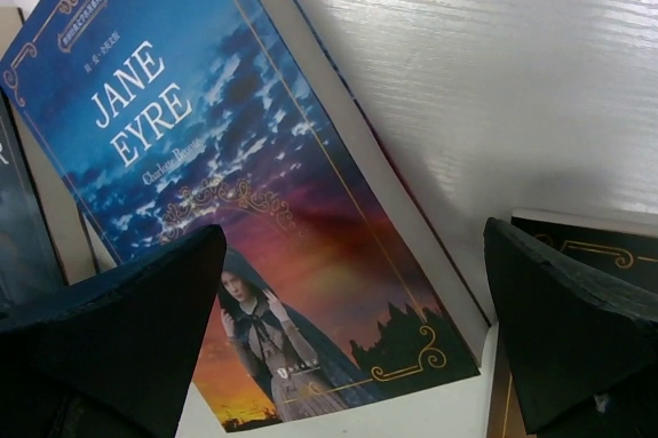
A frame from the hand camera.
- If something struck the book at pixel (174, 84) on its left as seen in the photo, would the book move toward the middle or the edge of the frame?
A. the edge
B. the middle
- B
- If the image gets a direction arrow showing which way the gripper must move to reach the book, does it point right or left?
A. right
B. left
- B
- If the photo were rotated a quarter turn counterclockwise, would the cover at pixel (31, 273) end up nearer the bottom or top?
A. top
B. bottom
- B
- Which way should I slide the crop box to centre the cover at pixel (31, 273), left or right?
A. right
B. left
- B
